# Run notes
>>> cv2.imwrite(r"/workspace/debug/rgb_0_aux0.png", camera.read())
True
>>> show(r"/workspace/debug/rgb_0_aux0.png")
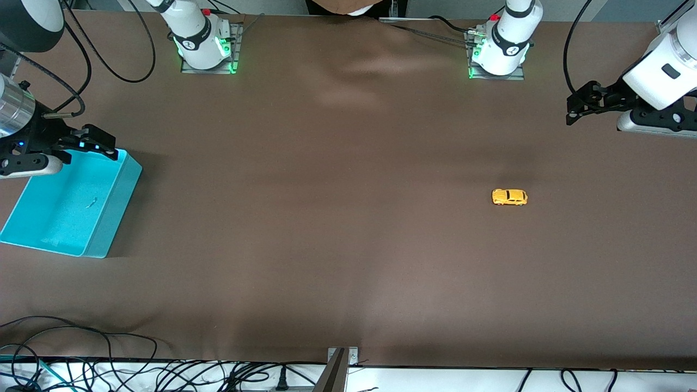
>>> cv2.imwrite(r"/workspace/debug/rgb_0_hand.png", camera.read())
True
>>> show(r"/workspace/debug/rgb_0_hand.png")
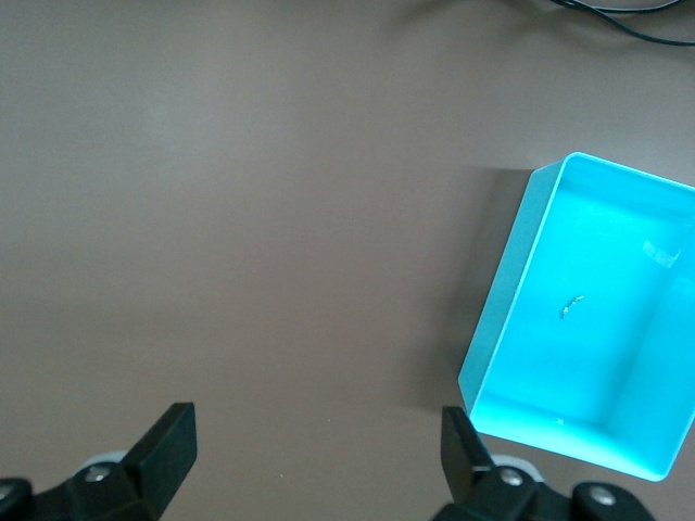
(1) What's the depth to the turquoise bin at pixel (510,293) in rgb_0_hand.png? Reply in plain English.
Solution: Depth: 47.5 centimetres.
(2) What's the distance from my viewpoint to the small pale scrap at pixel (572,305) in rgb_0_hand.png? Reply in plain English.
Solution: It's about 55.3 centimetres away.
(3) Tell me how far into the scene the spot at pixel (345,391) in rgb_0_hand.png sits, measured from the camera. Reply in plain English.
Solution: I'd estimate 57.7 centimetres.
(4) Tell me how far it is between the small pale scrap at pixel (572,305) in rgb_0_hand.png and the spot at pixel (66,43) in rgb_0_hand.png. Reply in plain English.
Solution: The distance is about 72.6 centimetres.
